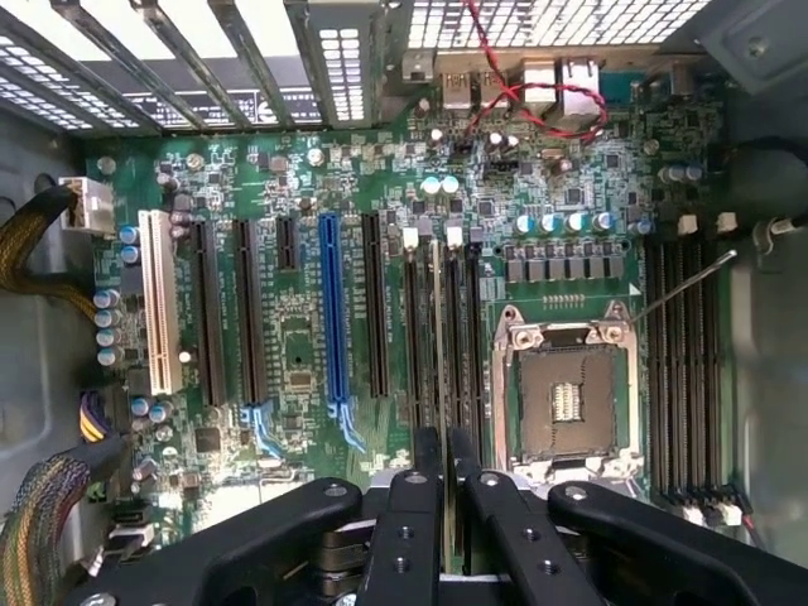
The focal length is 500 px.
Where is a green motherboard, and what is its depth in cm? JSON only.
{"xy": [355, 268], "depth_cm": 24.9}
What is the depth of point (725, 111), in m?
0.258
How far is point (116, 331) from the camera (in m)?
0.239
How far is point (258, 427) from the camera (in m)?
0.234
